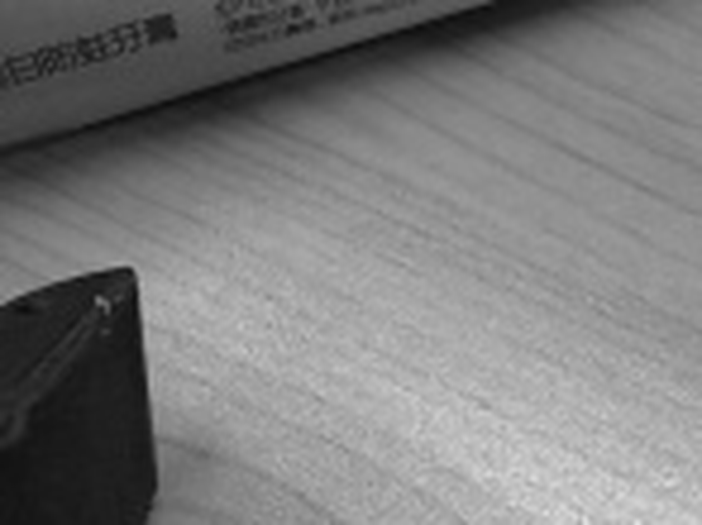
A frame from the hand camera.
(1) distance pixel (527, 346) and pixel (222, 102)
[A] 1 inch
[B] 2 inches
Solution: [B] 2 inches
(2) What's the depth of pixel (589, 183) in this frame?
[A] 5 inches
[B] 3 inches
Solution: [A] 5 inches
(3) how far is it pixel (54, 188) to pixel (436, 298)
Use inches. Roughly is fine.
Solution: 2 inches
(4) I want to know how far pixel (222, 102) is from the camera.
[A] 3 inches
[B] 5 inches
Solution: [B] 5 inches
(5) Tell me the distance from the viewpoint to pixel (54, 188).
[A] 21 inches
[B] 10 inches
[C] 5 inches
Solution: [C] 5 inches
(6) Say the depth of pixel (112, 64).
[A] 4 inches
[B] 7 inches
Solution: [A] 4 inches
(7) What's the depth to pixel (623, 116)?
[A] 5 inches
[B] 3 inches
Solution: [A] 5 inches
